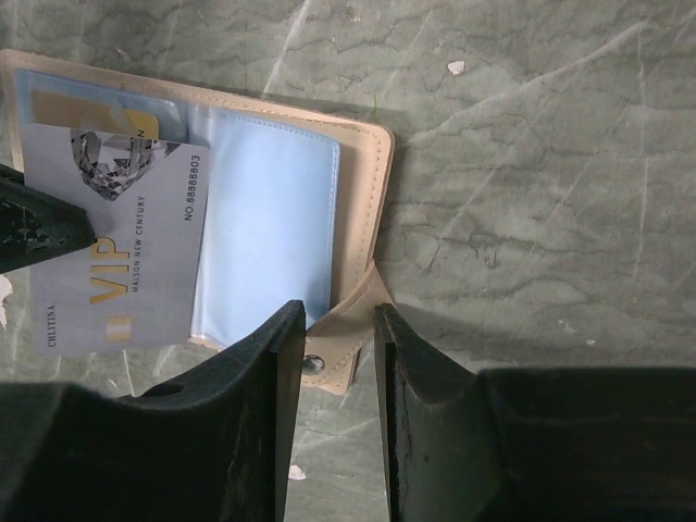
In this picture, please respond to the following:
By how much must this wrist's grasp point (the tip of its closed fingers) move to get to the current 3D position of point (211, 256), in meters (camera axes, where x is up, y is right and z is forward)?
(0.018, -0.052, 0.013)

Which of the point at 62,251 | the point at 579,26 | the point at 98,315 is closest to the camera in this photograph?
the point at 579,26

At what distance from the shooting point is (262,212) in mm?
148

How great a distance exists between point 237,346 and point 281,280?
0.055 m

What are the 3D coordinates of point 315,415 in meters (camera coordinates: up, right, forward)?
(-0.068, -0.017, 0.183)

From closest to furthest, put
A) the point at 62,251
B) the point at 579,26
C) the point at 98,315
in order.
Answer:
the point at 579,26, the point at 62,251, the point at 98,315

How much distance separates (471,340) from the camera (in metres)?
0.149

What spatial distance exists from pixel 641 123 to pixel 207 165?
135mm

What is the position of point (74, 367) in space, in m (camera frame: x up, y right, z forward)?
(-0.057, -0.146, 0.220)

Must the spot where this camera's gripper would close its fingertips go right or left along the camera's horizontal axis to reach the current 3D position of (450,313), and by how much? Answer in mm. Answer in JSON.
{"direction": "right", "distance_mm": 36}

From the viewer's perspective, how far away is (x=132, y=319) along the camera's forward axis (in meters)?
0.162

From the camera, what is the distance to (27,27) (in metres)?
0.159

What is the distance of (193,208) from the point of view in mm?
155

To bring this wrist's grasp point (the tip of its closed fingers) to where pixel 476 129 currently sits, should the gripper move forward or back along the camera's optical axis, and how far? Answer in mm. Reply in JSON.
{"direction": "back", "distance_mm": 24}

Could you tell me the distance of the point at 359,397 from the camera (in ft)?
0.565

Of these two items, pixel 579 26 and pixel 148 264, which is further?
pixel 148 264

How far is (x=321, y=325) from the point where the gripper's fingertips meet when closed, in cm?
1.2

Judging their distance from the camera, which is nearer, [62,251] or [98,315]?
[62,251]

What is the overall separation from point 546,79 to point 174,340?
0.161 meters

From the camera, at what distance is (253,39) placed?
0.446 ft

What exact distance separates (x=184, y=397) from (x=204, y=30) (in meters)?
0.123

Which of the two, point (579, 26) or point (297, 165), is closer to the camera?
point (579, 26)

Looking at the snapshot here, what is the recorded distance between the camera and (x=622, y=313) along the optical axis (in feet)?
0.430

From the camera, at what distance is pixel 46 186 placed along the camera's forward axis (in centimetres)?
12.9

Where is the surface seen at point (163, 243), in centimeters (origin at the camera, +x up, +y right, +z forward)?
(0.5, -7.0, 15.6)

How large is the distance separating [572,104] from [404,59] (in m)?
0.049

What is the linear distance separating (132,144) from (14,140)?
8.5cm
